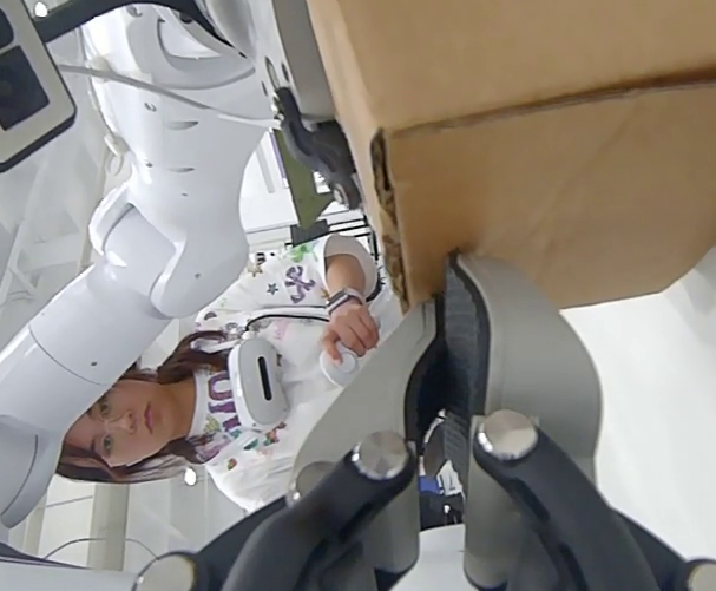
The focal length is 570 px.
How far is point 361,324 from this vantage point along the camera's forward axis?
906mm

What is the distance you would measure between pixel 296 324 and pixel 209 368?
169mm

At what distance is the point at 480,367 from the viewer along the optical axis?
0.308 feet

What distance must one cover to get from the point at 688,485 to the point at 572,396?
0.398ft

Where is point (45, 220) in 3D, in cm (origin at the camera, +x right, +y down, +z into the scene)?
(-295.2, -74.3, 592.3)

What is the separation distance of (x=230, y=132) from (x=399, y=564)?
0.339 m

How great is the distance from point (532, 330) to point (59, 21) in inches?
7.15

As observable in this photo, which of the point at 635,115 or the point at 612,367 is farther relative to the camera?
the point at 612,367

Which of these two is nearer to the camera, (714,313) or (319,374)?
(714,313)

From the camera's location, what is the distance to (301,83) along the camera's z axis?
0.543 ft

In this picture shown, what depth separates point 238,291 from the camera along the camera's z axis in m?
1.057

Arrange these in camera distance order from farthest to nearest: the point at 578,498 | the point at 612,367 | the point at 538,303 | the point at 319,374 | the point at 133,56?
1. the point at 319,374
2. the point at 133,56
3. the point at 612,367
4. the point at 538,303
5. the point at 578,498

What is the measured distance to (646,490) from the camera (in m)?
0.208

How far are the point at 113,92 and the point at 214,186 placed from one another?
3.71 inches

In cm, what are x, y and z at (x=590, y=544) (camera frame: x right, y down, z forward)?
(2.9, 3.1, 6.7)

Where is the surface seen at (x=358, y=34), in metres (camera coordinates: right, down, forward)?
(0.000, -0.037, 0.080)

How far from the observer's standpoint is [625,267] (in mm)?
130

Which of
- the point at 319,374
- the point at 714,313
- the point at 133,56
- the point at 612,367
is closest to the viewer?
the point at 714,313

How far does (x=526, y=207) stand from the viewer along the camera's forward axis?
0.318ft

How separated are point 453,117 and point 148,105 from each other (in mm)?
311

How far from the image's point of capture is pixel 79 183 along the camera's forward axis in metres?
6.243

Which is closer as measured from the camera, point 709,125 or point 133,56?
point 709,125

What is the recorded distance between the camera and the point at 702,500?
0.163 metres
